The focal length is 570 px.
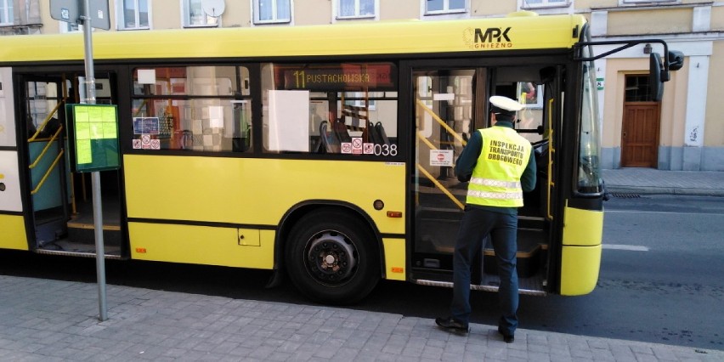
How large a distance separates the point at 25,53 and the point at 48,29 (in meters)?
18.1

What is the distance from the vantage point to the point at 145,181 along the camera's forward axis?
6.00 meters

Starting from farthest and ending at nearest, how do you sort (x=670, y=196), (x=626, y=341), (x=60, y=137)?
(x=670, y=196) → (x=60, y=137) → (x=626, y=341)

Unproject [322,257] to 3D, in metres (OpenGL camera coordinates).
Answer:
(-0.39, -0.74, -5.61)

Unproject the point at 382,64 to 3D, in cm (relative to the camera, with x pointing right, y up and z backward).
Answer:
(19, 108, -532)

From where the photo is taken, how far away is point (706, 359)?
4.19 metres

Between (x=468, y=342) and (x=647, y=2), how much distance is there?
53.6 ft

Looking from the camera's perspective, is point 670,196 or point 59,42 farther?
point 670,196

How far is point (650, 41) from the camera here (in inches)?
182

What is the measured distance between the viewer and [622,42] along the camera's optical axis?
454 cm

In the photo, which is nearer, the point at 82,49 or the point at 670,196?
the point at 82,49

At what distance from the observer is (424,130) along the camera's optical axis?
211 inches

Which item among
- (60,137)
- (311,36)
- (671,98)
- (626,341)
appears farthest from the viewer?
(671,98)

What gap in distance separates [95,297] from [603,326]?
4.83m

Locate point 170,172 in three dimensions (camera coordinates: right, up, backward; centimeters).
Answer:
(-198, 9, -593)

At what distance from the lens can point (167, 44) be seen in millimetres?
5820

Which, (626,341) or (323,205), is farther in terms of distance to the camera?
(323,205)

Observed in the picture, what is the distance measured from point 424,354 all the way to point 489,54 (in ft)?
8.52

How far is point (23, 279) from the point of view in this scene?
620 cm

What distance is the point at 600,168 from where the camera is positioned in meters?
5.18

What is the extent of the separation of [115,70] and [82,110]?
1.54 meters

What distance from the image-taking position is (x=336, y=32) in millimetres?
5391

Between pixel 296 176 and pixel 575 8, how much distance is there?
15.2 m
